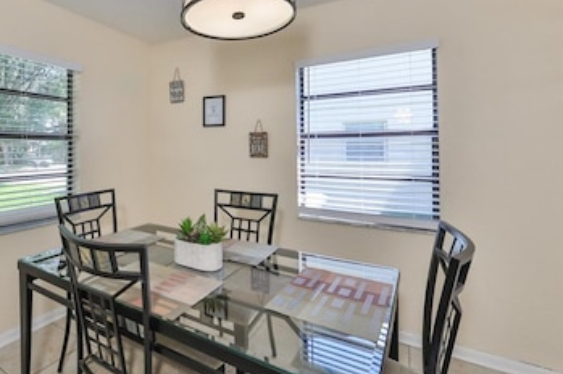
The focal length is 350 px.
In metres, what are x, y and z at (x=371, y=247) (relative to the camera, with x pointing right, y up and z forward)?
(0.54, -0.38, 2.75)

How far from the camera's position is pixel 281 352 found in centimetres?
117

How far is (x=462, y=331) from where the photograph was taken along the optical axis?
2.68 m

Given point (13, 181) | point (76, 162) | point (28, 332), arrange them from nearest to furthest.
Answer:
point (28, 332)
point (13, 181)
point (76, 162)

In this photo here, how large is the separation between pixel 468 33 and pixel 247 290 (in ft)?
6.90

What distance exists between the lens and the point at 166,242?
2.03m

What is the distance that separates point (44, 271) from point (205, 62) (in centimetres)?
228

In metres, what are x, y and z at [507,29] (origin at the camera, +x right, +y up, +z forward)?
(1.26, 0.96, 2.39)

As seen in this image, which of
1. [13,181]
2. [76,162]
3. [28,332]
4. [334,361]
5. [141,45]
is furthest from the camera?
[141,45]

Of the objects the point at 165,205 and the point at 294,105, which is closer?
the point at 294,105

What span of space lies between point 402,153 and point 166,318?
1991 millimetres

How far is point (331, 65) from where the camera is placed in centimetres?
274

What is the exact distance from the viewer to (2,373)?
189 cm

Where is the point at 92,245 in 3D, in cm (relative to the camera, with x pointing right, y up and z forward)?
(-63, -19, 107)

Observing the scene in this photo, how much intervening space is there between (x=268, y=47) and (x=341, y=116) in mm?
820

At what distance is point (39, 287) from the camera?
1550 mm

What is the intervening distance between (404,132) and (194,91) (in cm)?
176

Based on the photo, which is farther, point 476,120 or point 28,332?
point 476,120

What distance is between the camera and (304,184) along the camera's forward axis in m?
2.90

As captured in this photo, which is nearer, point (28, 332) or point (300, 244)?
point (28, 332)

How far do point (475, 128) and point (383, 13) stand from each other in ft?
3.14

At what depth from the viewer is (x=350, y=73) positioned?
2709 mm

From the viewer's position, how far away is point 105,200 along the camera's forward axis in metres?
2.85
